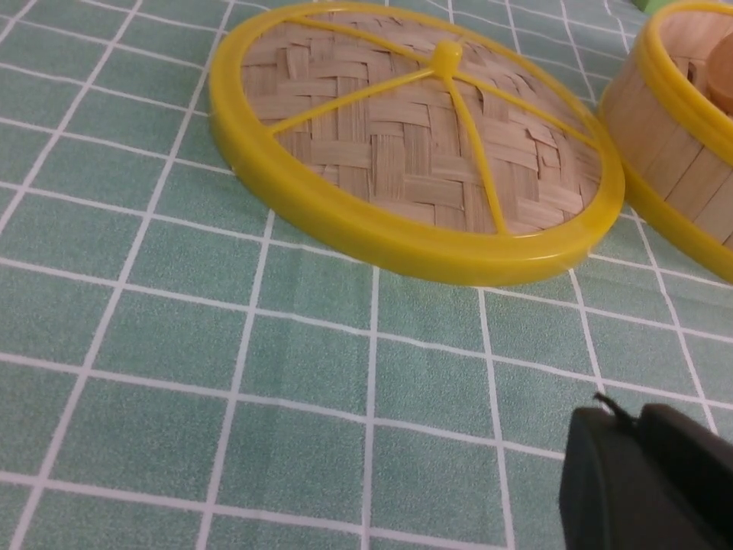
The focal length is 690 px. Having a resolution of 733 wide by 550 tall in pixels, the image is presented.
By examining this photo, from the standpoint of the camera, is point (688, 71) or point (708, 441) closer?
point (708, 441)

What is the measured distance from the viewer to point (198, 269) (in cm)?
26.4

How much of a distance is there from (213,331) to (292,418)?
0.04 m

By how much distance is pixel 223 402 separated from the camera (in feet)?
0.74

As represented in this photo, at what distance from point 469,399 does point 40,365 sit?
0.485ft

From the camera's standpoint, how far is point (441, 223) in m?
0.29

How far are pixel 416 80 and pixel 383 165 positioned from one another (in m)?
0.06

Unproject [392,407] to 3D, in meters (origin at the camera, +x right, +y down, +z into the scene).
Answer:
(0.009, 0.047, 0.245)

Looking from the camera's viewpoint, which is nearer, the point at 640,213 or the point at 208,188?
the point at 208,188

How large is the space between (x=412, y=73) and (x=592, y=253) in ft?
0.41

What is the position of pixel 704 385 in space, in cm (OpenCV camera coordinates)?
(14.4, 4.7, 29.8)

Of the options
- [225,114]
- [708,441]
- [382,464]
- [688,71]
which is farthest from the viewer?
[688,71]

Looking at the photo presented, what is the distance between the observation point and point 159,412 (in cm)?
21.8

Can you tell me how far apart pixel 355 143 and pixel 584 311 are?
127 millimetres

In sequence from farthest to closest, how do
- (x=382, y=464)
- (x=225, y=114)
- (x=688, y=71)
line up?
(x=688, y=71) → (x=225, y=114) → (x=382, y=464)

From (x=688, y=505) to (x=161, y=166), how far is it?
258mm

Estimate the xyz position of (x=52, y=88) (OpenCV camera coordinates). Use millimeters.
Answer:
(-144, -85, 316)

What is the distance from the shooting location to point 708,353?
1.027 feet

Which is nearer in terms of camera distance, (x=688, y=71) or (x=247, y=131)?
(x=247, y=131)

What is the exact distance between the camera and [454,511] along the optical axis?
22.3 cm

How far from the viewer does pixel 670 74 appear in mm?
356

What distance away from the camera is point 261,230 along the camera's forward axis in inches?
11.36

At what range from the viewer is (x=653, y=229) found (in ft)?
1.22
